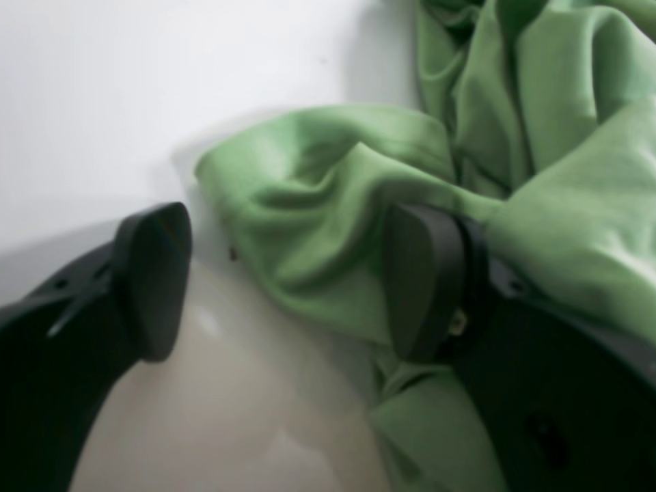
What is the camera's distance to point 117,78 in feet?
0.374

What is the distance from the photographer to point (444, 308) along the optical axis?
7.9cm

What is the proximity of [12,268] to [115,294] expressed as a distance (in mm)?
49

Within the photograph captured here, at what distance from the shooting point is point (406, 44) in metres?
0.169

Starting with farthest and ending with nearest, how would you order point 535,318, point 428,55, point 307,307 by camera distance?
point 428,55
point 307,307
point 535,318

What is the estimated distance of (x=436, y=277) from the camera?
3.04 inches

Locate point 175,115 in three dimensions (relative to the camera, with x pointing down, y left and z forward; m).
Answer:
(-0.044, 0.051, 0.121)

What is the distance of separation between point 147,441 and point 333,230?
0.264ft

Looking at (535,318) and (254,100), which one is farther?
(254,100)

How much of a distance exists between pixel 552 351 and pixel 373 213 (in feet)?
0.176

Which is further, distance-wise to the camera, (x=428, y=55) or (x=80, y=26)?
(x=428, y=55)

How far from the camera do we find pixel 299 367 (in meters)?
0.126

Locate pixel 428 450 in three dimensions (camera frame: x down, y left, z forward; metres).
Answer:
(0.058, -0.028, 0.107)

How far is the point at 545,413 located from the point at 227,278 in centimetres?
9.0

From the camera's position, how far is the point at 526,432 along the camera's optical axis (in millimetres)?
73

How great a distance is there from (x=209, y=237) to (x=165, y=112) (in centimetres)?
4.4

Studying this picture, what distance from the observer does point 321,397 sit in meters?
0.128

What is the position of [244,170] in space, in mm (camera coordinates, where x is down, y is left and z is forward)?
(-21, 24, 102)

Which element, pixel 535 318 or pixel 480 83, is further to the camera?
pixel 480 83

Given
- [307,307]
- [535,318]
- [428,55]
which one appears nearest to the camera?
[535,318]

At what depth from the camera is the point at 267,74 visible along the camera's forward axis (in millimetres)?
137

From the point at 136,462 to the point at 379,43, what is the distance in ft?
0.584

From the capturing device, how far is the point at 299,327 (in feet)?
0.421
